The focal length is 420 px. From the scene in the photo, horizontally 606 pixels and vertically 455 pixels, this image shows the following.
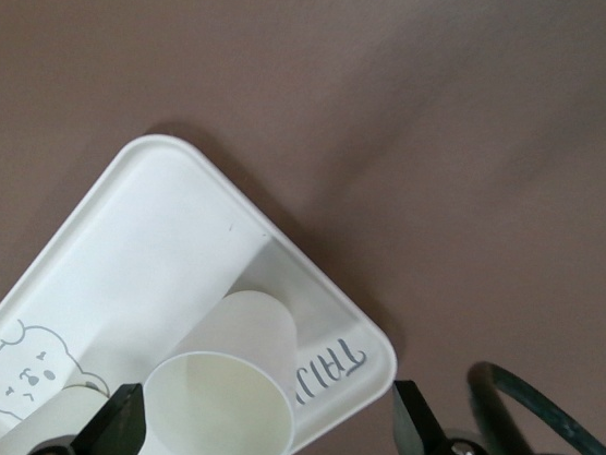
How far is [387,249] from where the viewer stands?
257 millimetres

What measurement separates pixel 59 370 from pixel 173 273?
0.438 ft

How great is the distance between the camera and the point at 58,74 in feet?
0.803

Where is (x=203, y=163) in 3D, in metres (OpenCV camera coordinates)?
(-0.058, -0.037, 0.244)

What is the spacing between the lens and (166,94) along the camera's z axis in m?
0.242

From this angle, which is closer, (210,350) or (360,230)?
(210,350)

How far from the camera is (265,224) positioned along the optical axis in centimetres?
25.2

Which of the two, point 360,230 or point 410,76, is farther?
point 360,230

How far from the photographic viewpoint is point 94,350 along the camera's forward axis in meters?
0.303

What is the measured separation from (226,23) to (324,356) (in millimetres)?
211

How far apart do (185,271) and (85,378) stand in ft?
0.424

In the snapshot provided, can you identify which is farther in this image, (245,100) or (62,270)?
(62,270)

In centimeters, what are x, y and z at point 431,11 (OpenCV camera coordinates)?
(6.4, -10.9, 21.4)

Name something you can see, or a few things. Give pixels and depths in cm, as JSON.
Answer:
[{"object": "tray", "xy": [153, 220], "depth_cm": 26.3}]

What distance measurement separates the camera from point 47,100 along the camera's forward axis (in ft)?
0.822

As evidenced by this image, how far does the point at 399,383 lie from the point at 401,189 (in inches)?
5.07

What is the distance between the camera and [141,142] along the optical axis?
240 millimetres

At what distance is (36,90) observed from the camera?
249 millimetres
